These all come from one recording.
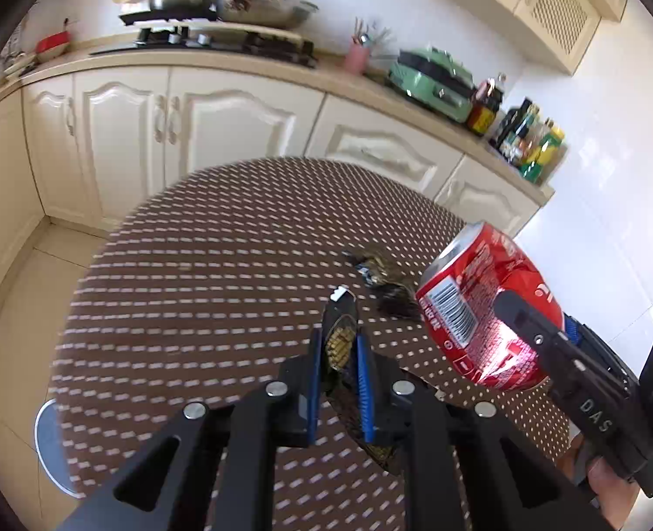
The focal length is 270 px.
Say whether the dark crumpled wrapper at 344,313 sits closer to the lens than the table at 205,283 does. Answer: yes
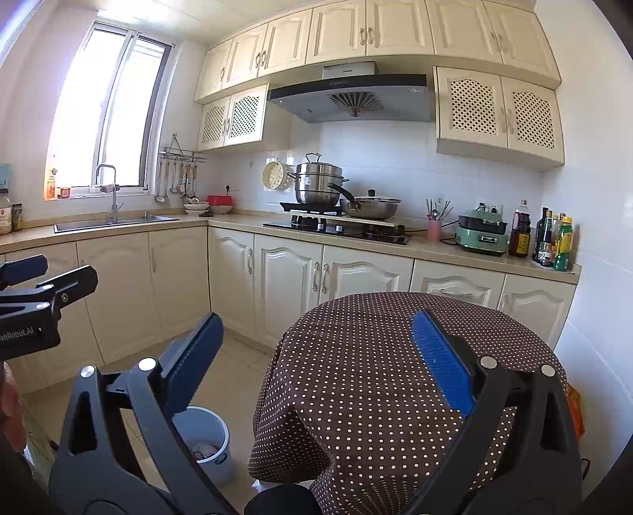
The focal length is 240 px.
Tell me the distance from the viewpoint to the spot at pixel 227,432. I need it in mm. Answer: 537mm
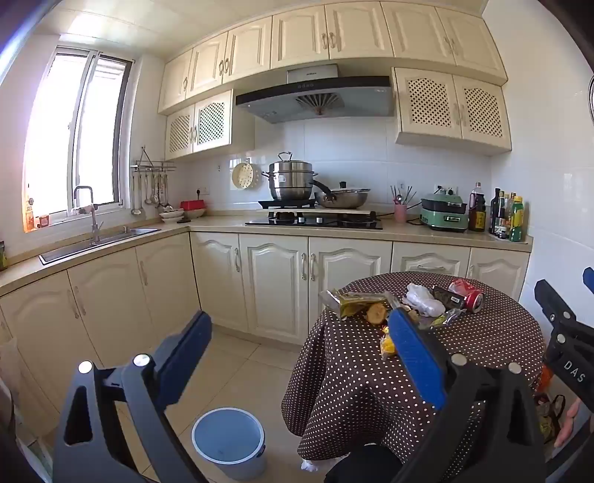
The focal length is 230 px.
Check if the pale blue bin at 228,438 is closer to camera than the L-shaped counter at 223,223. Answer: yes
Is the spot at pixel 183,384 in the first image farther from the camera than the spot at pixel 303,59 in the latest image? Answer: no
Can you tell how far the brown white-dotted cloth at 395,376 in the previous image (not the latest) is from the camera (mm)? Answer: 307mm
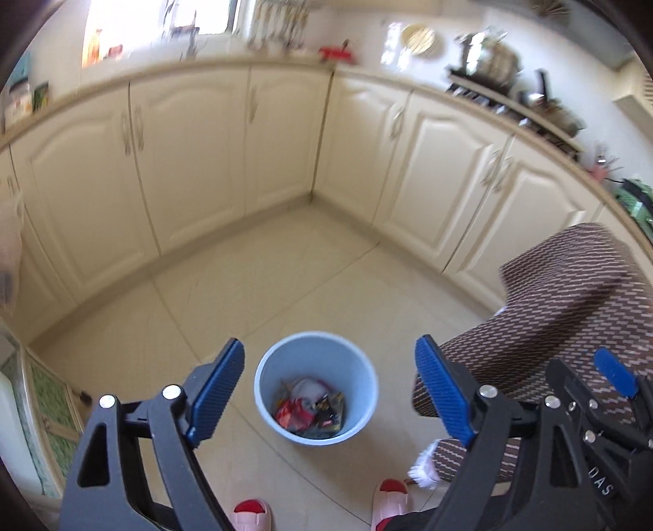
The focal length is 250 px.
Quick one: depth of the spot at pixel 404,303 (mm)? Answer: 983mm
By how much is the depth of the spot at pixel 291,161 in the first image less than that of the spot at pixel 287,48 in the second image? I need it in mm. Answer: 835mm
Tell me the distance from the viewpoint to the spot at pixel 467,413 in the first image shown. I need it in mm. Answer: 63mm
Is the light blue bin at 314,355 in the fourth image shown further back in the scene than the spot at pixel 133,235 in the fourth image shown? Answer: no
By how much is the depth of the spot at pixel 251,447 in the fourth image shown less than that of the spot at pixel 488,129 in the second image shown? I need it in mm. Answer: 360mm
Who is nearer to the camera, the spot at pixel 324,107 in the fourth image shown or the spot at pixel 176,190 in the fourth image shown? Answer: the spot at pixel 176,190 in the fourth image shown
